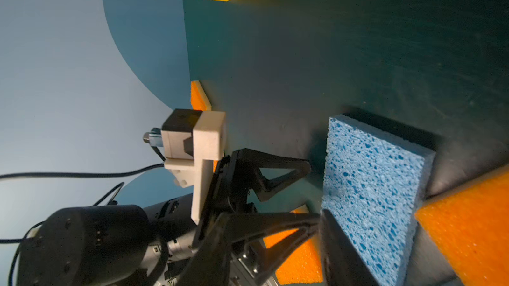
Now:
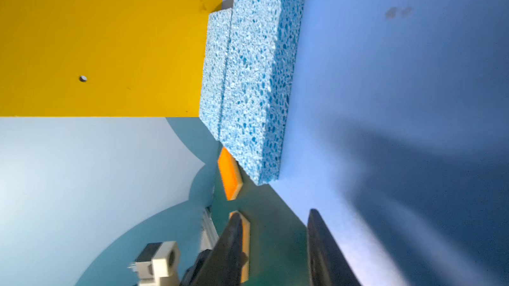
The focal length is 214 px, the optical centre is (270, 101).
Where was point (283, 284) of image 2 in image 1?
hidden
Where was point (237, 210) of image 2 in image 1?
hidden
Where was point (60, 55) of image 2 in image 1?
out of view
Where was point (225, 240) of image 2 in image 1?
on the gripper
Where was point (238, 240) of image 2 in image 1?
on the gripper
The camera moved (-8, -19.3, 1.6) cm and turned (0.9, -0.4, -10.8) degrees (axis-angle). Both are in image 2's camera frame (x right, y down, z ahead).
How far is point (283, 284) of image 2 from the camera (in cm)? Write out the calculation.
Same point in image 1: hidden, so can't triangulate
Depth by eye ≈ 37.1 cm
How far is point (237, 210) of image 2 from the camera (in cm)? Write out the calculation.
Same point in image 1: hidden, so can't triangulate
Depth by eye ≈ 54.2 cm
